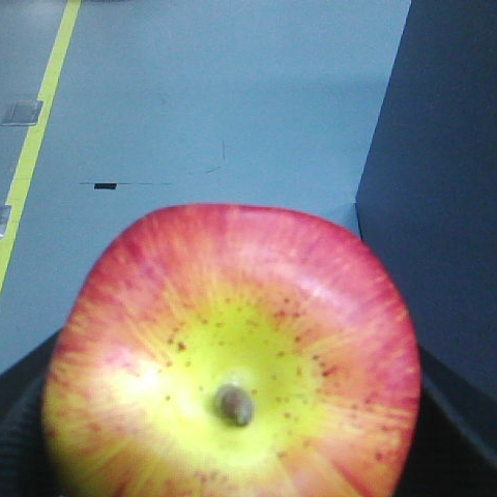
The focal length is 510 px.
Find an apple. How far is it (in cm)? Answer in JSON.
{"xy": [236, 357], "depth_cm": 9.3}
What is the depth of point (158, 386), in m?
0.088
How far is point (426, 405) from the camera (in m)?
0.094
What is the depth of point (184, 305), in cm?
9.3
